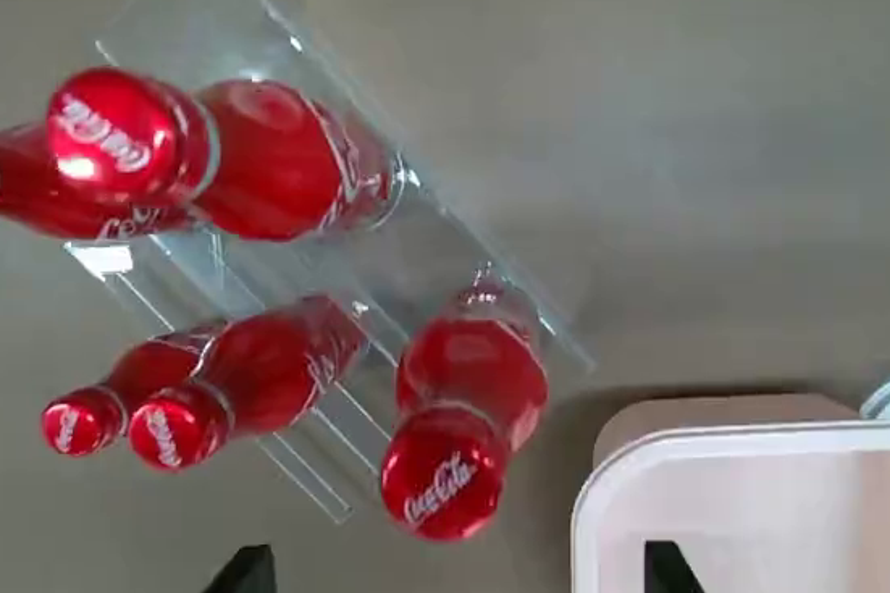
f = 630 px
Operator: Horizontally speaking, is the Coca-Cola bottle at pixel 83,420 right of the tool tip? (yes/no)
Robot: No
Operator: find the forward offset of the Coca-Cola bottle at pixel 83,420 from the fingertips along the approach axis
Robot: It's 4.7 inches.
